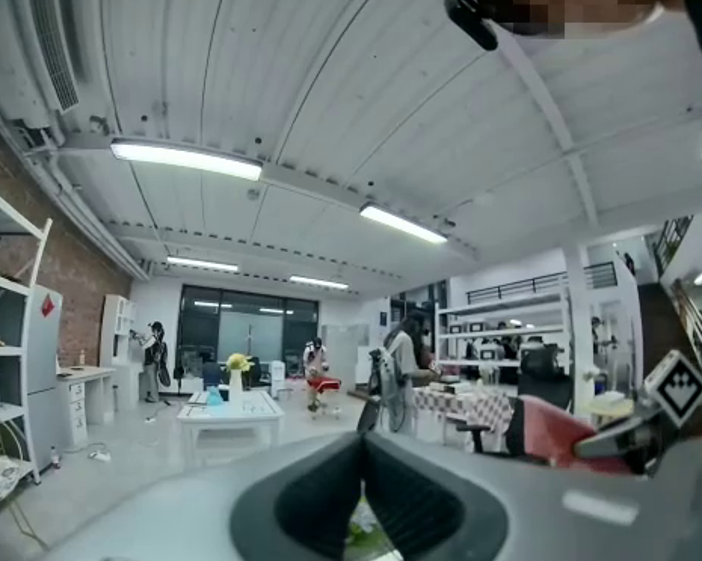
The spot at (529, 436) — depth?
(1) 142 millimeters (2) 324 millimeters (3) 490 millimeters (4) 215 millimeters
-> 4
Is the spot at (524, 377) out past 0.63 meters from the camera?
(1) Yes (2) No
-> 1
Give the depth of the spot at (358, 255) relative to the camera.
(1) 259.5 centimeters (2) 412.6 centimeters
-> 2
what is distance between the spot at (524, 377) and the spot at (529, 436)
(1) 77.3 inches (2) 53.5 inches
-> 2
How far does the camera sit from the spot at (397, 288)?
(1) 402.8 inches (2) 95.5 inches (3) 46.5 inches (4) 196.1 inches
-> 4
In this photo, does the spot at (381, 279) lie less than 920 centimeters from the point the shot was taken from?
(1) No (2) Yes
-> 2
